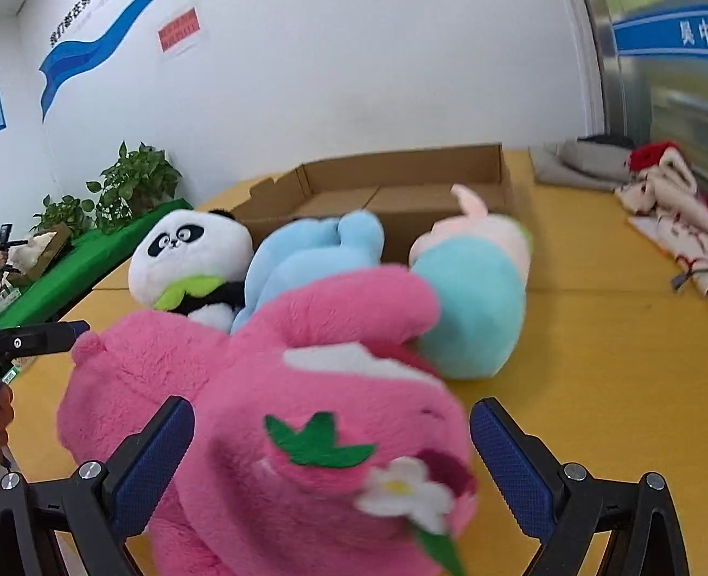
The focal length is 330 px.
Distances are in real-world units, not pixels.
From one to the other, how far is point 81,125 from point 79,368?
2.137 meters

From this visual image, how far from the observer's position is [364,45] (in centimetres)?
87.6

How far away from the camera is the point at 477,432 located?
0.102 meters

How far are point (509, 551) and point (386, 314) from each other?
0.524ft

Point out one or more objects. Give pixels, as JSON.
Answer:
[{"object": "white flower", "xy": [405, 492]}]

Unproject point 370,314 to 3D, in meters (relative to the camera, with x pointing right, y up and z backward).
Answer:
(0.009, -0.015, -0.186)

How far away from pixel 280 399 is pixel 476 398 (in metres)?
0.169

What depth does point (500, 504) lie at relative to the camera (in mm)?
157

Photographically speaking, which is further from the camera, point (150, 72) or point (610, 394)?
point (150, 72)

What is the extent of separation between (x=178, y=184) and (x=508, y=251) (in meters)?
1.557

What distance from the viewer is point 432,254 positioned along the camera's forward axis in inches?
9.38

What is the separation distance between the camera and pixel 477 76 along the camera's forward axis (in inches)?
32.87

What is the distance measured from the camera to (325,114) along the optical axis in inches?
41.46

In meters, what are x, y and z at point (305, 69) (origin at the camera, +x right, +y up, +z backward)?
(-0.157, 0.757, -0.968)

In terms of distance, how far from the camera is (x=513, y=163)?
0.797 meters

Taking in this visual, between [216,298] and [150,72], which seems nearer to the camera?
[216,298]

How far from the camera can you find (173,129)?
4.001ft

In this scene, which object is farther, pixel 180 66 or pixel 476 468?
pixel 180 66
